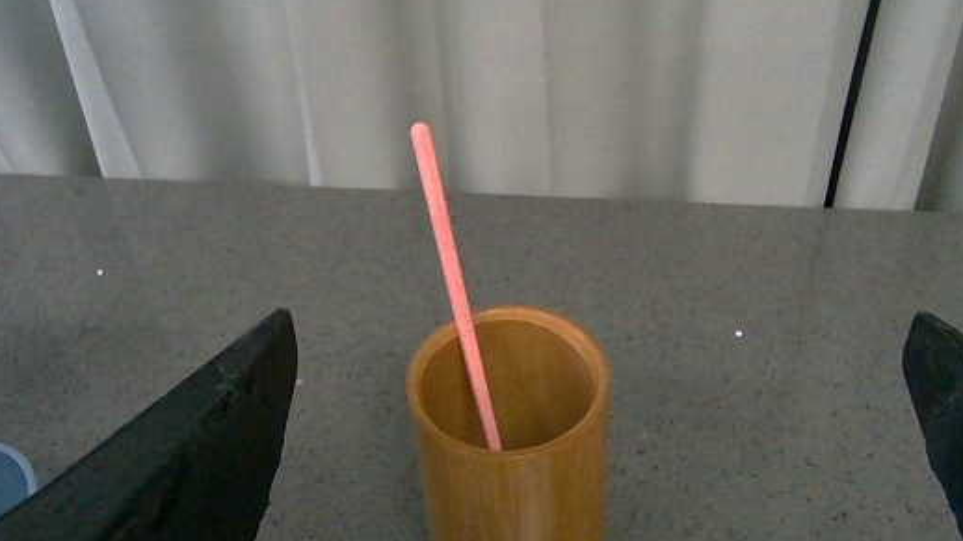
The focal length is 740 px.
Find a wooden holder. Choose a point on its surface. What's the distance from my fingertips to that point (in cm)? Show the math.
Where the fingertips would meet: pixel (583, 331), depth ~ 10.0 cm
Wooden holder: pixel (510, 501), depth ~ 26.6 cm
Ahead = object depth - fingertip depth = 26.6 - 10.0 = 16.6 cm
Right of the fingertips ~ -1.3 cm
Down from the fingertips ~ 9.9 cm
Straight-line distance = sqrt(ahead**2 + right**2 + down**2) = sqrt(16.6**2 + (-1.3)**2 + 9.9**2) = 19.4 cm
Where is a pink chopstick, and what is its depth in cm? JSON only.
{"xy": [454, 289], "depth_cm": 30.6}
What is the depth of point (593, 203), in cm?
63.0
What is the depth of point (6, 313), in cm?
51.9
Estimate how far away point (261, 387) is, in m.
0.088
